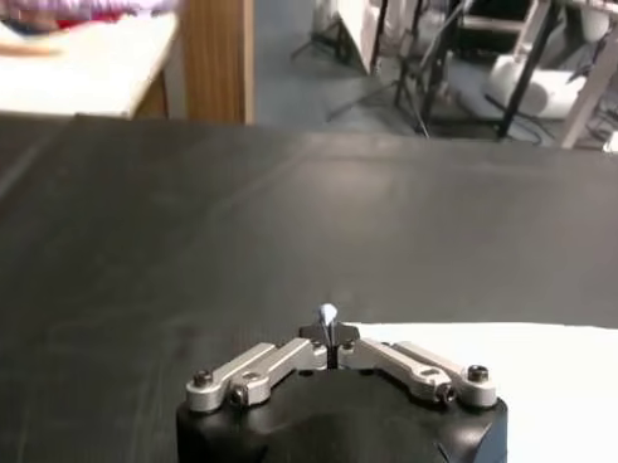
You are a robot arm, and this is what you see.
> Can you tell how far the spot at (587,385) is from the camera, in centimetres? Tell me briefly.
Somewhere near 22.9 centimetres.
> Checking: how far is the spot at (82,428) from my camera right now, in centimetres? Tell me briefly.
It's 18.3 centimetres away.
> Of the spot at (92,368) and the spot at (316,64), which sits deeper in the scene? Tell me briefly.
It would be the spot at (316,64).
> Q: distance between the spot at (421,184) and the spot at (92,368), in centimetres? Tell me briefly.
It's about 28.8 centimetres.
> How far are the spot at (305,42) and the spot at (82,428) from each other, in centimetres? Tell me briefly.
348.2 centimetres
